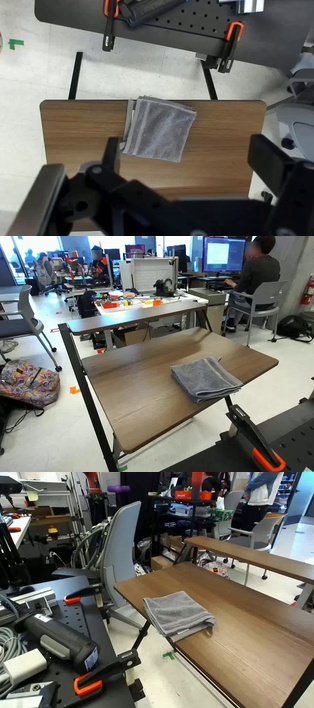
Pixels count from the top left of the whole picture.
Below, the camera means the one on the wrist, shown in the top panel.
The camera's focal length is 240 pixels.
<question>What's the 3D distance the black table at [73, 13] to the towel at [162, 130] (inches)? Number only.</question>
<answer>14.4</answer>
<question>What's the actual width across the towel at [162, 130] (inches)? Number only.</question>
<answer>6.9</answer>
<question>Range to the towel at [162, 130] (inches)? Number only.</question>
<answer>25.9</answer>
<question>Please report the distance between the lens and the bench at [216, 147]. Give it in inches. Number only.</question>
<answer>27.5</answer>
